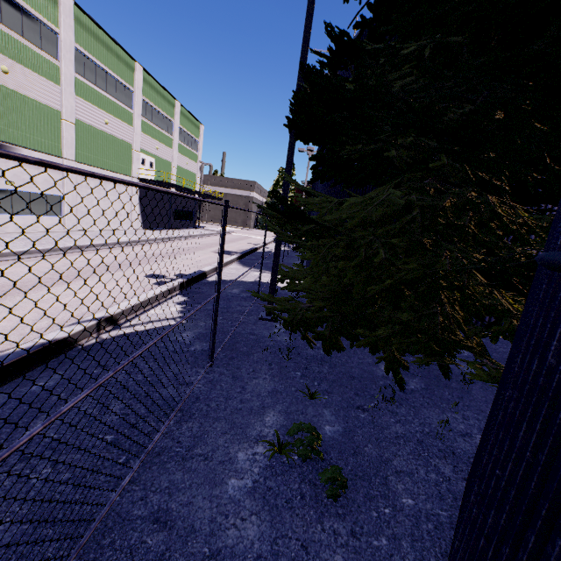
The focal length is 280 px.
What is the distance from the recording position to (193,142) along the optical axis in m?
39.9

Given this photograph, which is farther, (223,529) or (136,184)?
(223,529)

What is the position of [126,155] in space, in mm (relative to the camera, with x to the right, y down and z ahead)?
(-14362, -11662, 26188)

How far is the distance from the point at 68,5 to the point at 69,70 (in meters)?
3.74

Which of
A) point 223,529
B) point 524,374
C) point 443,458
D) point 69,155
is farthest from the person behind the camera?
point 69,155

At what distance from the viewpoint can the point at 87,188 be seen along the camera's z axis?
2220 cm

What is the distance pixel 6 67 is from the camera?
50.5ft

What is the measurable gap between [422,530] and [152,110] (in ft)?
120

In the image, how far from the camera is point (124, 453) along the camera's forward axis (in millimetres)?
3348

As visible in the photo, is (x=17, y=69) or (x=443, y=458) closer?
(x=443, y=458)

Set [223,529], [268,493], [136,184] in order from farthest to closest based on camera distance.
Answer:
1. [268,493]
2. [223,529]
3. [136,184]

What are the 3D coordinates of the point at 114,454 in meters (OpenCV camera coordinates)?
(-1.97, 2.06, 3.32)

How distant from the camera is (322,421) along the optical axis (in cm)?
439

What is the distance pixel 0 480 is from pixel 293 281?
6.94 metres

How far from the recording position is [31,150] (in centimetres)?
1739

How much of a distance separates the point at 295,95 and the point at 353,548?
21.1 ft

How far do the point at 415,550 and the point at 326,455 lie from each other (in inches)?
49.5

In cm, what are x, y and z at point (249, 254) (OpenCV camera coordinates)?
(-262, -218, 2359)

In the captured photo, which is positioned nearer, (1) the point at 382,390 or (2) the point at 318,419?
(2) the point at 318,419

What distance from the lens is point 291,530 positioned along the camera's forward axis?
9.08 ft

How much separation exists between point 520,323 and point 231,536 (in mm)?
3627

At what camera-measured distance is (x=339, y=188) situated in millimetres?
14352

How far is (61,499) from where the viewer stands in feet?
9.05
